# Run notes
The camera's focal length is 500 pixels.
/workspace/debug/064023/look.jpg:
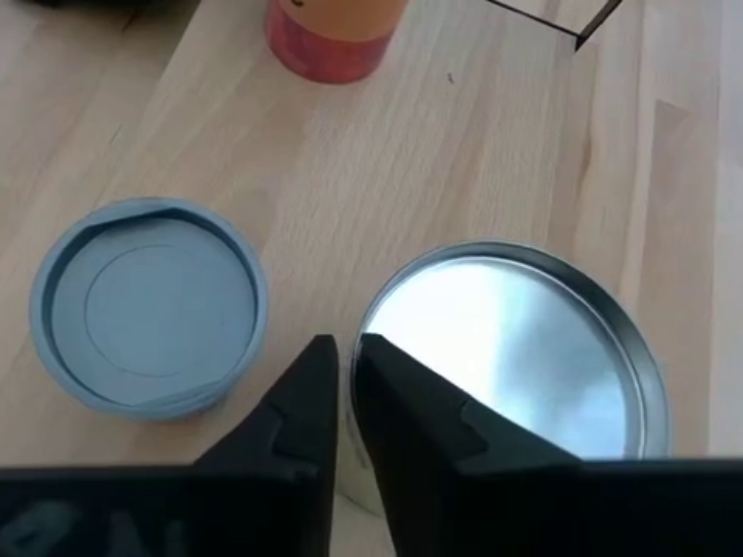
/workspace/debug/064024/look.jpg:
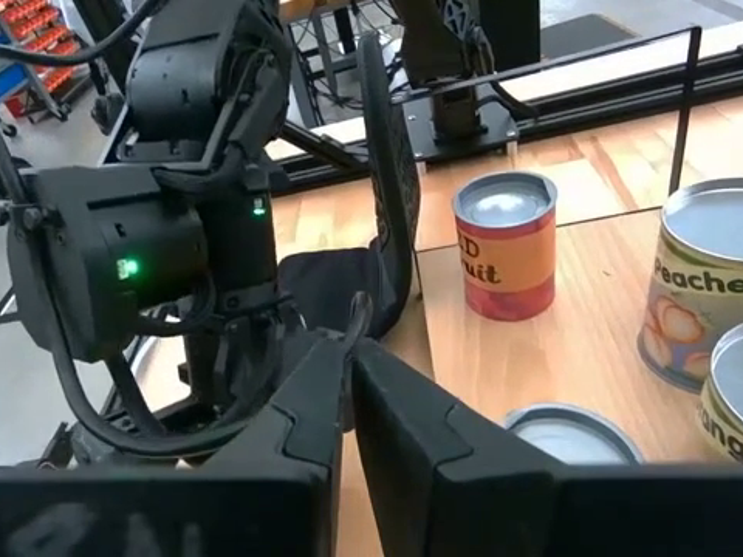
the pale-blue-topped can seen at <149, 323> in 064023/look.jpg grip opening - 0.063 metres
